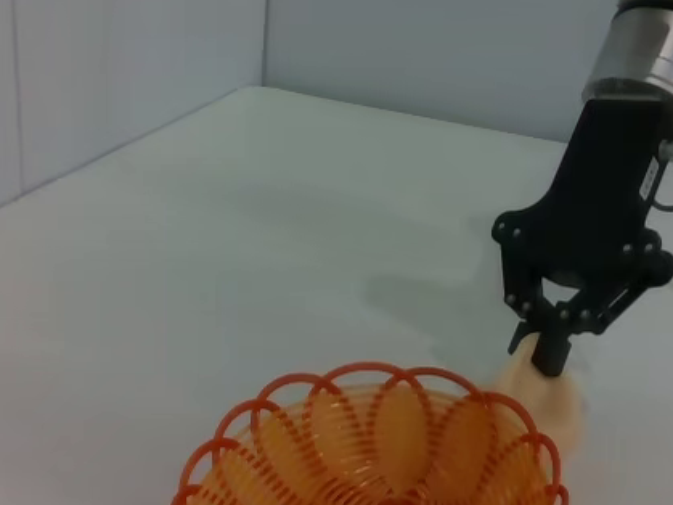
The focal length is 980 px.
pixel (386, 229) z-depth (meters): 0.646
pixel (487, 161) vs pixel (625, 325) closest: pixel (625, 325)
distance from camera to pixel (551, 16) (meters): 0.831
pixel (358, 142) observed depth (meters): 0.809
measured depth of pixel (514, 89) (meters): 0.866
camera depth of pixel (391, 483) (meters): 0.386
